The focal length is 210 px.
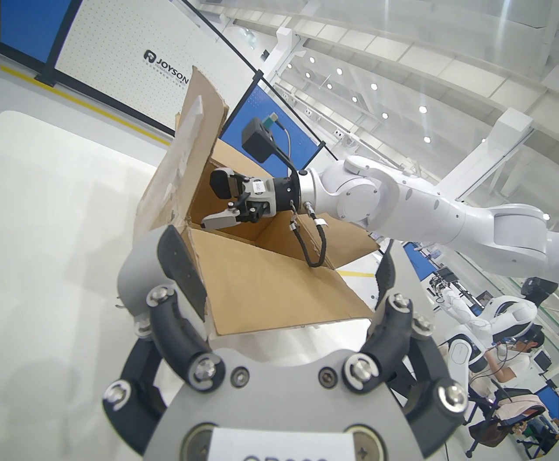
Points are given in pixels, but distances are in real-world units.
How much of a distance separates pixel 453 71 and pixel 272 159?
458.8 cm

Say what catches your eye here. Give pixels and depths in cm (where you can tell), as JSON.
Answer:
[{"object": "box", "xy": [263, 280], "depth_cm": 21.7}, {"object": "black corrugated cable", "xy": [313, 264]}]

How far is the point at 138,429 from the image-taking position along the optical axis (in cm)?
5.5

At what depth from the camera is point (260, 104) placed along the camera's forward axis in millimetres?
2479

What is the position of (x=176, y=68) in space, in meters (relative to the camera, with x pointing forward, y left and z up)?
(1.858, 1.013, 1.518)

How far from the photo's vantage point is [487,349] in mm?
1404

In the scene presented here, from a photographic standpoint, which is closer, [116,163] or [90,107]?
[116,163]

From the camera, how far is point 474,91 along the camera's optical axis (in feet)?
12.842

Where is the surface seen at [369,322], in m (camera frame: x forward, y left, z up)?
(0.780, -0.321, -0.348)

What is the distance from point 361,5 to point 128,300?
23.439ft

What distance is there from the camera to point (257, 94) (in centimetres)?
238.3

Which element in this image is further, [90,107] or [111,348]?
[90,107]

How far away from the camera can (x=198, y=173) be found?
0.189 metres

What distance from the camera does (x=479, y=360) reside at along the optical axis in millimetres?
1459

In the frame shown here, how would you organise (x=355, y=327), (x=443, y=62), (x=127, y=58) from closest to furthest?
1. (x=355, y=327)
2. (x=127, y=58)
3. (x=443, y=62)

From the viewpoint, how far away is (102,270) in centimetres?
27.8

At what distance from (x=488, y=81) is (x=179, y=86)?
225.26 inches

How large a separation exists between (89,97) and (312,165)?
2959 millimetres
